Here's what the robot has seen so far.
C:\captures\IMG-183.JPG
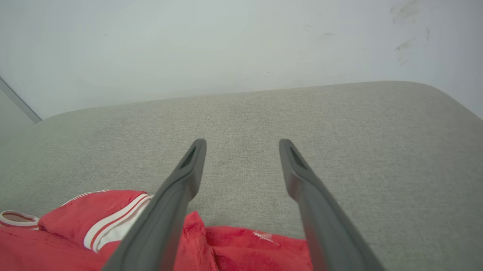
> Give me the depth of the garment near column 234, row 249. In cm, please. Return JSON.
{"result_cm": 16.4}
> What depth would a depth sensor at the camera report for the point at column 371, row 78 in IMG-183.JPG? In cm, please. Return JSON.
{"result_cm": 53.7}
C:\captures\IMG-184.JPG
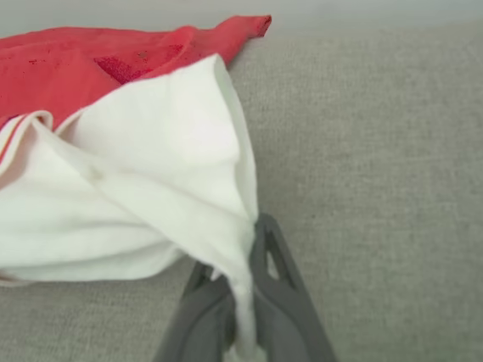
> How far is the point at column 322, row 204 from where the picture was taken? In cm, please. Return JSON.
{"result_cm": 17.0}
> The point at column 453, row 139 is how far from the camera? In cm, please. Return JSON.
{"result_cm": 17.8}
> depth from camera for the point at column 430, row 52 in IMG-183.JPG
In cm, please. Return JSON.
{"result_cm": 47.3}
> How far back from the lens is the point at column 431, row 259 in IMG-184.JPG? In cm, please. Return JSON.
{"result_cm": 15.0}
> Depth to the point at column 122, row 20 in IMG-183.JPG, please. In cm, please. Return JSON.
{"result_cm": 51.8}
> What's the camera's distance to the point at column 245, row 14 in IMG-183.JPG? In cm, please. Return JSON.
{"result_cm": 47.5}
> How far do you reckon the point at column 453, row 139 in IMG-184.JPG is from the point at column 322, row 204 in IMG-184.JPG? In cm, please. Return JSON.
{"result_cm": 6.4}
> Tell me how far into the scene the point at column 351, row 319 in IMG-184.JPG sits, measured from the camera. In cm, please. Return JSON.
{"result_cm": 14.3}
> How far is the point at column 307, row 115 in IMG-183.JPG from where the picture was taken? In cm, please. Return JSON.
{"result_cm": 32.4}
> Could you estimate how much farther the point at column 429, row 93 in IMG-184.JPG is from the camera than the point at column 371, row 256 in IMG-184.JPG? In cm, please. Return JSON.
{"result_cm": 4.1}
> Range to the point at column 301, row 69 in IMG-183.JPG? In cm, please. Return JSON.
{"result_cm": 54.9}
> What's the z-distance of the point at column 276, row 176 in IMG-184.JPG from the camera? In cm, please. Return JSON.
{"result_cm": 18.2}
